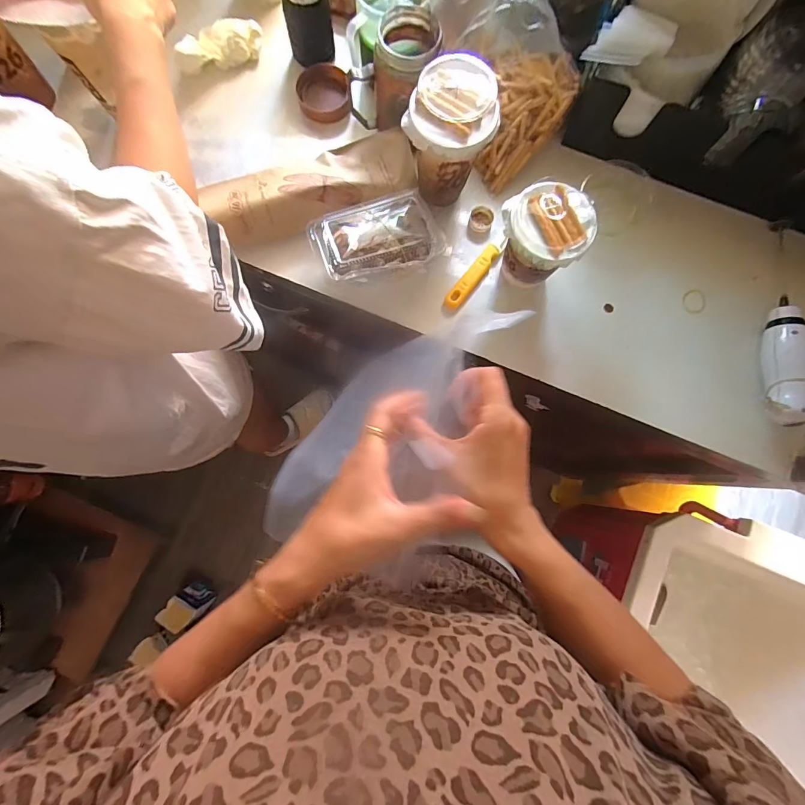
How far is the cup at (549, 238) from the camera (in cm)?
48.2
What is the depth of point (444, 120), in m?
0.424
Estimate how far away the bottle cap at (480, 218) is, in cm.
54.5
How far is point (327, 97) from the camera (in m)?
0.545
